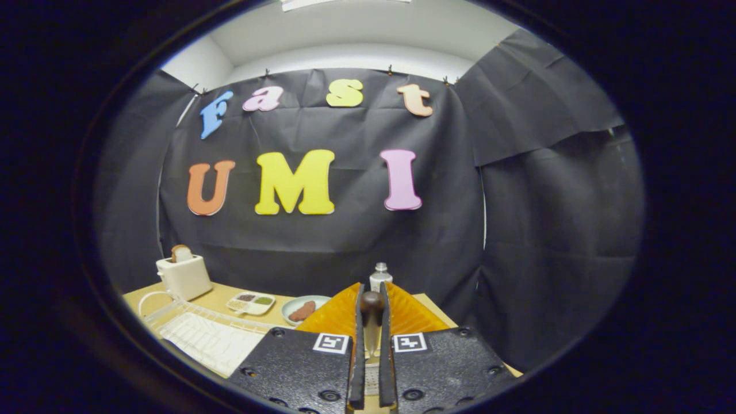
**Need depth of the small divided tray seen at (252, 303) from the camera. [millimeters]**
453mm

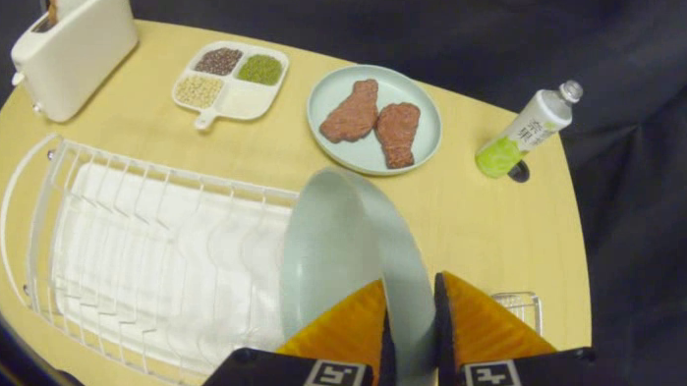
**Need depth of the tilted bottle seen at (528, 130) from the camera. [millimeters]**
342mm

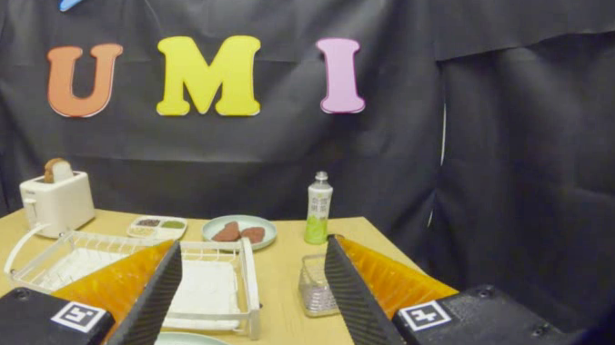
**Need depth of the rack seen at (211, 286) from the camera. [millimeters]**
481mm

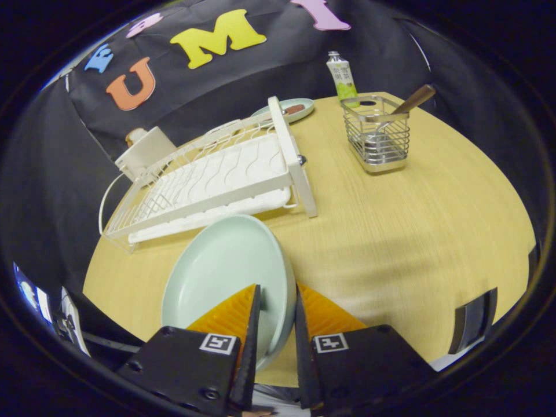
**Need depth of point (241, 163) from the camera. [millimeters]**
341mm

